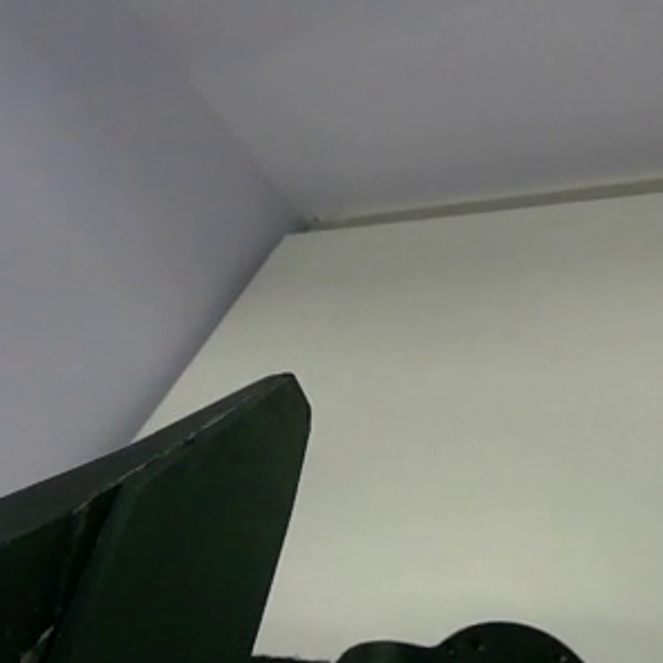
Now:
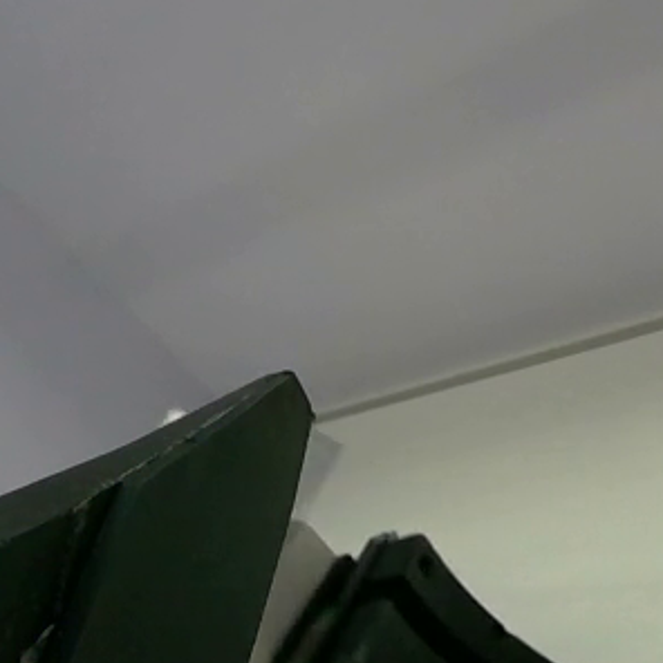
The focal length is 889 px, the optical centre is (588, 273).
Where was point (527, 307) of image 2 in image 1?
[604, 138]
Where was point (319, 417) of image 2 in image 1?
[379, 218]
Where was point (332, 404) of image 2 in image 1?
[393, 206]
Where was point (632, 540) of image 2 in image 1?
out of view
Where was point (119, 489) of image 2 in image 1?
on the gripper
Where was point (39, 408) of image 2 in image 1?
[105, 176]
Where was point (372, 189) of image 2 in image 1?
out of view
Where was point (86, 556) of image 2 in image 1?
on the gripper
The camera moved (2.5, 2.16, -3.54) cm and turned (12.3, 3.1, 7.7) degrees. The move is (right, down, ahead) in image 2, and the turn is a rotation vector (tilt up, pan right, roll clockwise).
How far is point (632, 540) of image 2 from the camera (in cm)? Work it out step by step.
Same point in image 1: out of view, so can't triangulate
Depth by eye ≈ 61.9 cm
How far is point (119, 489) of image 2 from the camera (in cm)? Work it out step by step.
Same point in image 1: it moves with the camera, so can't triangulate
Depth by eye ≈ 9.3 cm
